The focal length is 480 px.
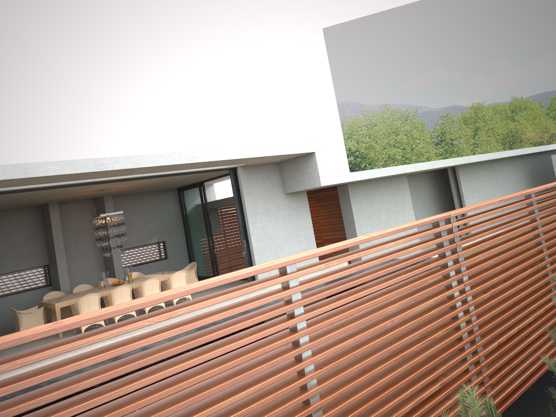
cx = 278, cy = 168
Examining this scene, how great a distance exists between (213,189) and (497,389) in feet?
47.5

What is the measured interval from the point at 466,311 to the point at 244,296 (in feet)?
27.4

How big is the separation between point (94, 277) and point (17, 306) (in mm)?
2178

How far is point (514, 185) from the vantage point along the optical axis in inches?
913

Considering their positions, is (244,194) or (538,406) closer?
(538,406)

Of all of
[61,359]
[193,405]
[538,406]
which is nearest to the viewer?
[193,405]

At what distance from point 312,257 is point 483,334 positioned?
2.24 metres

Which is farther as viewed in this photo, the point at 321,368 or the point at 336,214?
the point at 336,214

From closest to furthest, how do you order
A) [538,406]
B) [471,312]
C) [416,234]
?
[416,234] < [471,312] < [538,406]

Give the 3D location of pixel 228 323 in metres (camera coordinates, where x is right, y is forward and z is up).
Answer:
(-0.27, 2.63, -0.85)

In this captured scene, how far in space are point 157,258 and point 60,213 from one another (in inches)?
137

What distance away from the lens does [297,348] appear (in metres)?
2.83

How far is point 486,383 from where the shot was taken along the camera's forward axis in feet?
13.3

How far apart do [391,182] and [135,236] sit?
29.4 feet

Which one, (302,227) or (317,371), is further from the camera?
(302,227)

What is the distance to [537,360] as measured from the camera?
4738 mm

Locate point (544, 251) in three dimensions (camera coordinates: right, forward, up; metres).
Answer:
(2.93, 5.27, -0.91)

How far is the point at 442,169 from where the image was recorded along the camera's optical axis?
868 inches

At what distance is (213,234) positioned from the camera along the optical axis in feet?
57.6

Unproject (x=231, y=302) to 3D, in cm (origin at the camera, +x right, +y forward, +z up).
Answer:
(-110, 1140, -318)

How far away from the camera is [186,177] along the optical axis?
1328 centimetres

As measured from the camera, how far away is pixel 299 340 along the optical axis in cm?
287

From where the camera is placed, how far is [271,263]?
2848 mm
